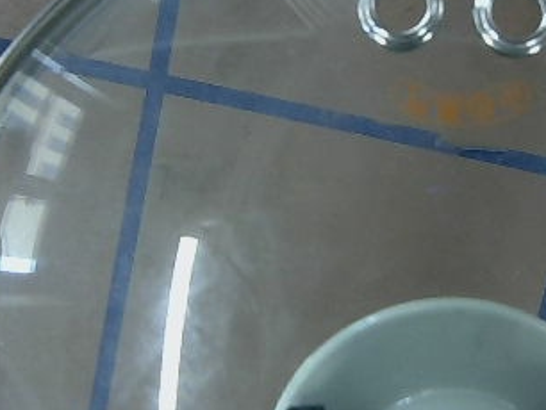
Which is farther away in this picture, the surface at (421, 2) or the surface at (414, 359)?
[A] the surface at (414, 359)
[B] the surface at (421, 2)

B

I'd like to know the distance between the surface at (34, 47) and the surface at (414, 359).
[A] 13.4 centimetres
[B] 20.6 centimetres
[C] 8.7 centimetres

C

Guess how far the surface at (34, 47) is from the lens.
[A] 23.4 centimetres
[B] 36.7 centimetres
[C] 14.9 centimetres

C

